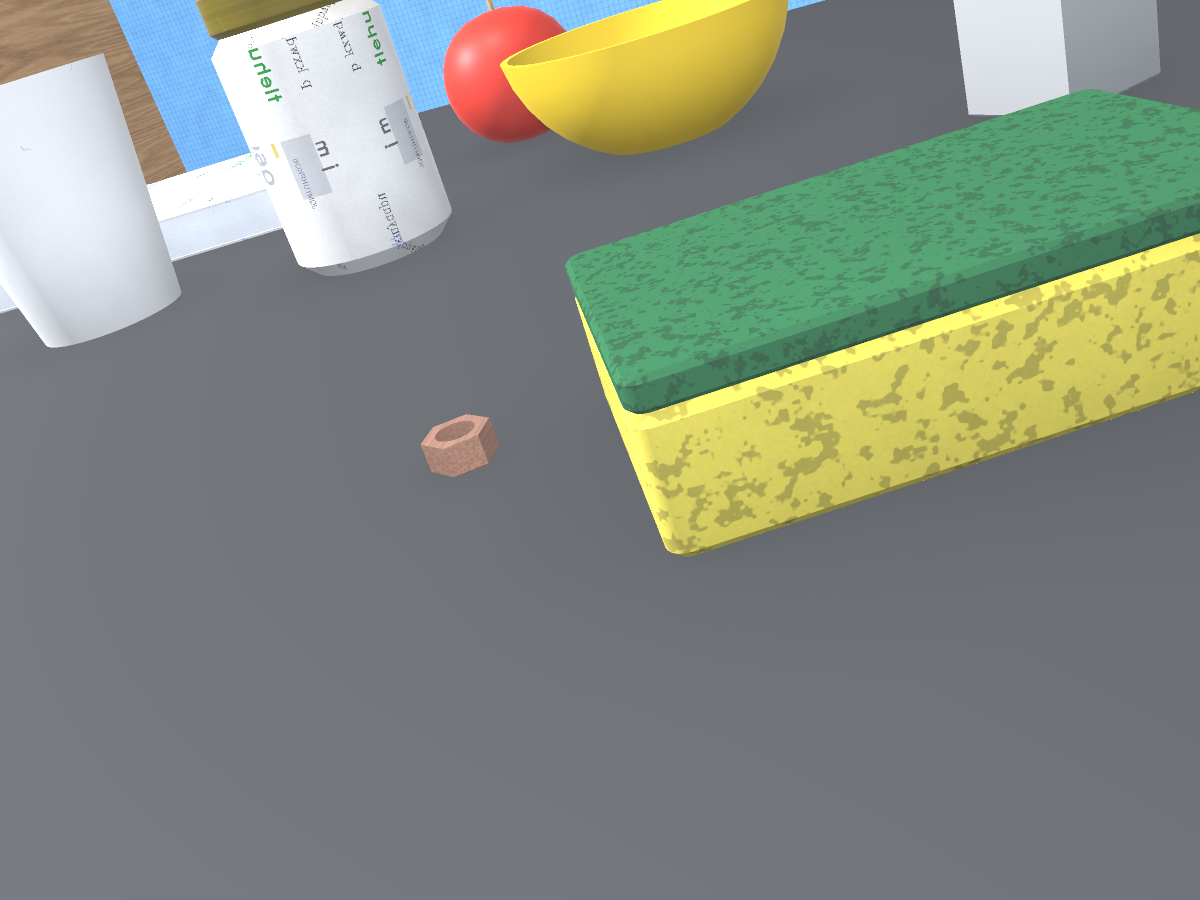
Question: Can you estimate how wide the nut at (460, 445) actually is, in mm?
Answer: around 15 mm

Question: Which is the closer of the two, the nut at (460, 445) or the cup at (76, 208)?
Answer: the nut

